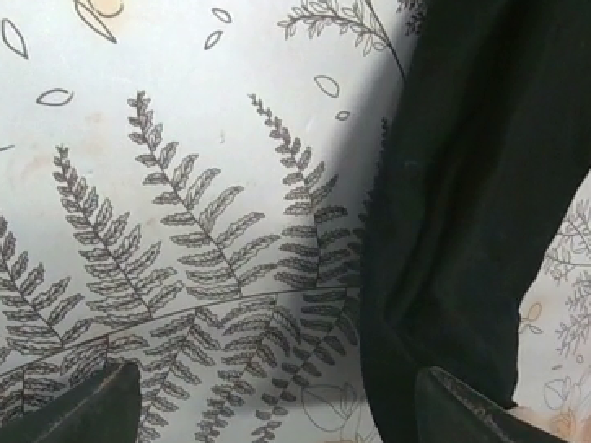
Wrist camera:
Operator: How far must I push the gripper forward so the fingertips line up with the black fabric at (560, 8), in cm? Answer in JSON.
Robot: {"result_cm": 9.1}
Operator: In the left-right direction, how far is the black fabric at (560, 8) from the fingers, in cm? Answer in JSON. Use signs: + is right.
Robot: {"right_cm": 7.7}
